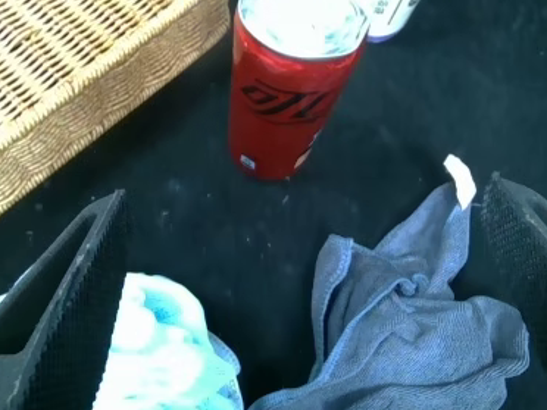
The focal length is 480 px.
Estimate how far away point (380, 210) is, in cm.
32.6
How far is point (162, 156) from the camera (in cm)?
31.8
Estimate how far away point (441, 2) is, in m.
0.378
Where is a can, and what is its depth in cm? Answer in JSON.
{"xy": [302, 19], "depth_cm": 18.9}
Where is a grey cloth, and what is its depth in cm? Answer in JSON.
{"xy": [419, 350], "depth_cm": 25.9}
